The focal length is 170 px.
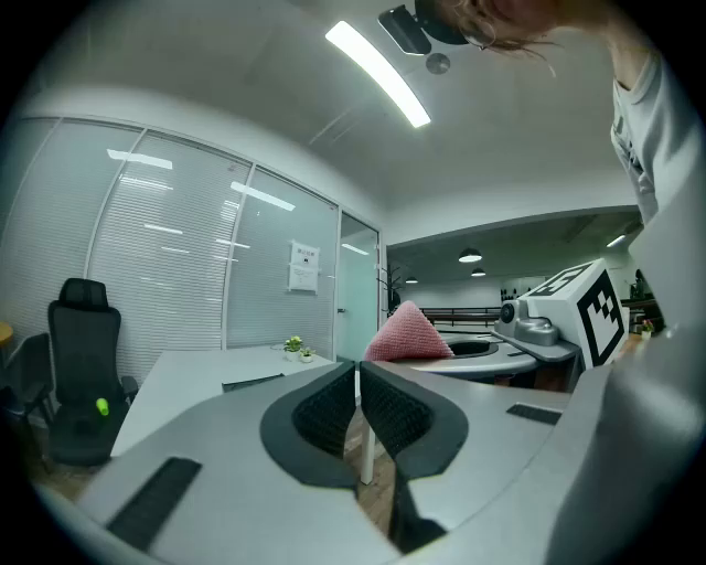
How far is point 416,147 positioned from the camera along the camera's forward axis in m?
2.113

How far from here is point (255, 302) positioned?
1210 millimetres

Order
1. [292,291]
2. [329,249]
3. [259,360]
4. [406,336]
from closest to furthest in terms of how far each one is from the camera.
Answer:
[406,336], [259,360], [292,291], [329,249]

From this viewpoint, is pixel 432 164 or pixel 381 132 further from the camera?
pixel 432 164

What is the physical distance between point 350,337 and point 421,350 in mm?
1997

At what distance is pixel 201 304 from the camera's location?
90.6cm

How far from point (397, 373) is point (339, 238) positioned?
6.277 ft

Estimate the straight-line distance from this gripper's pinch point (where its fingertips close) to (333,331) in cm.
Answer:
173.2

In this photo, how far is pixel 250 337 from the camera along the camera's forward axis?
1.155 m

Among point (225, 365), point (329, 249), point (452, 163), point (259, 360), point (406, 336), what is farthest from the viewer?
point (452, 163)

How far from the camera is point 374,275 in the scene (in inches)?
98.24

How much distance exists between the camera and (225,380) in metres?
0.572

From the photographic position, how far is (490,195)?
5.724 ft

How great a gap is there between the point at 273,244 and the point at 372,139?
2.179 m

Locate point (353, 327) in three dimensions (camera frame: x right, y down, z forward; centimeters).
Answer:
(1.4, 57.8, 206.3)

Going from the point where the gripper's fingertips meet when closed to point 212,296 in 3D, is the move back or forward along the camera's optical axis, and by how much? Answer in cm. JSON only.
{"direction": "forward", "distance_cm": 86.0}

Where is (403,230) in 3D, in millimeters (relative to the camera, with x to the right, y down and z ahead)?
(823, -838, 2575)

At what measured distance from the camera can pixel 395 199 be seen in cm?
275.4

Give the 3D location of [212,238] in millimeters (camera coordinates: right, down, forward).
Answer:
(-1012, -309, 977)

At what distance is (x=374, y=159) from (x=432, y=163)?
1000 mm

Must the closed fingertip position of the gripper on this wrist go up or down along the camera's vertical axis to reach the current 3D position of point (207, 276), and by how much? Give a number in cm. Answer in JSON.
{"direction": "up", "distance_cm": 9.0}

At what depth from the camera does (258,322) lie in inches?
47.76

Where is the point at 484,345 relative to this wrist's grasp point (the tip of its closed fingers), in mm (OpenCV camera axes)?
(108, 3, 8)

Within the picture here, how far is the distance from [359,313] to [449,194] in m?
2.218

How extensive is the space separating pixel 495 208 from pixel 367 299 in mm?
2178

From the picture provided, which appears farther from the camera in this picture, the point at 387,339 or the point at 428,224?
the point at 428,224

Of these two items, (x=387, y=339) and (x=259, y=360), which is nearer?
(x=387, y=339)
